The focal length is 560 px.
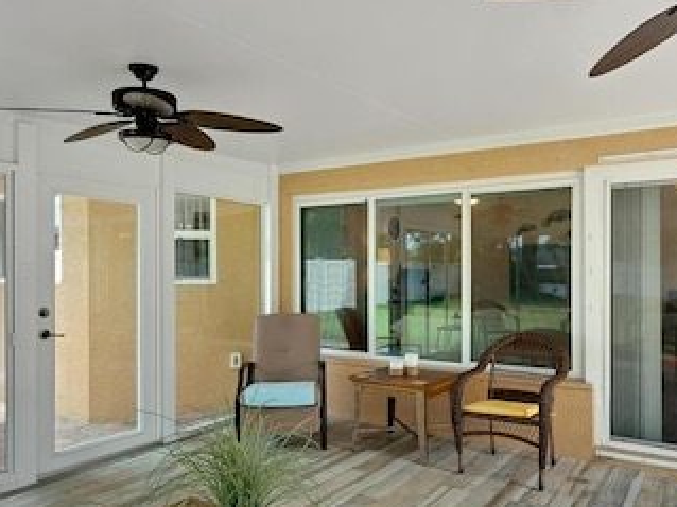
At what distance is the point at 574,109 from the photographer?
3587 mm

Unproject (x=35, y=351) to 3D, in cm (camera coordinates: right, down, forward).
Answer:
(-196, 66, 393)

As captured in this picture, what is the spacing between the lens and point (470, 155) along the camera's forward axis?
180 inches

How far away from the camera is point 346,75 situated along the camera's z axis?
10.0 feet

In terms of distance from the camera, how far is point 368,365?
5.06 metres

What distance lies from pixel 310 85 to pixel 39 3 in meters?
1.34

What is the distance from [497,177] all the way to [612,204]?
0.92m

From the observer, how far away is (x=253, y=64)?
291cm

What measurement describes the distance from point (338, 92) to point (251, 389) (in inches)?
92.7

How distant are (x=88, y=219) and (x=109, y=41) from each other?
2.00 metres

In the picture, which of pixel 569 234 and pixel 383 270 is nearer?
pixel 569 234

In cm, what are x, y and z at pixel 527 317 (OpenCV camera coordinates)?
(155, 52, 435)

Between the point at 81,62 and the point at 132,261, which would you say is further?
the point at 132,261

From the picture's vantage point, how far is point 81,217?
14.2 ft

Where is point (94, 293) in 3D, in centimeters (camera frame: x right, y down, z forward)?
(-178, 31, 441)

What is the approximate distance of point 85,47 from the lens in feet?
9.05

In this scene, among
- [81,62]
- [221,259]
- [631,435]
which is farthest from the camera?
[221,259]

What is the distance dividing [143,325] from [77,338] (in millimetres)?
472

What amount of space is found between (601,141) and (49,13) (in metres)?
3.40

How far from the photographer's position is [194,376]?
16.5 ft

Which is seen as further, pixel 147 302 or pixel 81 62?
pixel 147 302

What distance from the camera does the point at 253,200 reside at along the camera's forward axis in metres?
5.62

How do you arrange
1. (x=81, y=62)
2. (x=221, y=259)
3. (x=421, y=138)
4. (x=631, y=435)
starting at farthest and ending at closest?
1. (x=221, y=259)
2. (x=421, y=138)
3. (x=631, y=435)
4. (x=81, y=62)
